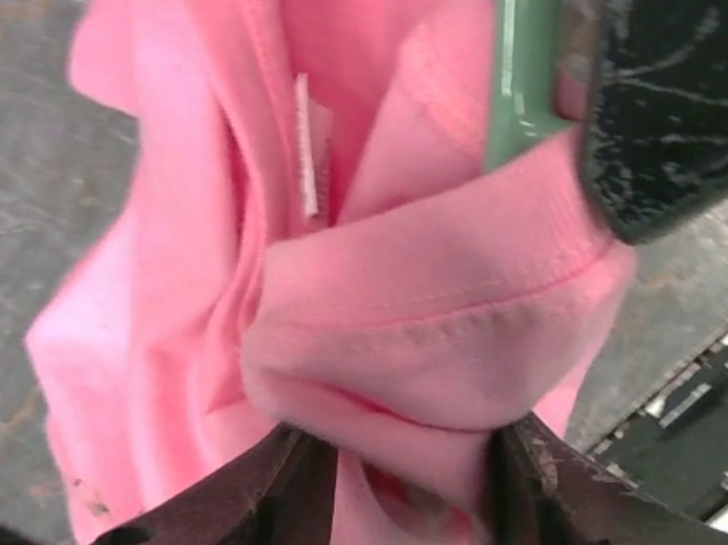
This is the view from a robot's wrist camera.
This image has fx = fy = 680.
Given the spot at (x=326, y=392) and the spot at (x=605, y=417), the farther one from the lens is the spot at (x=605, y=417).
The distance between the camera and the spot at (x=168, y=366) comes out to 187 mm.
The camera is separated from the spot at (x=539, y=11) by 90 mm.
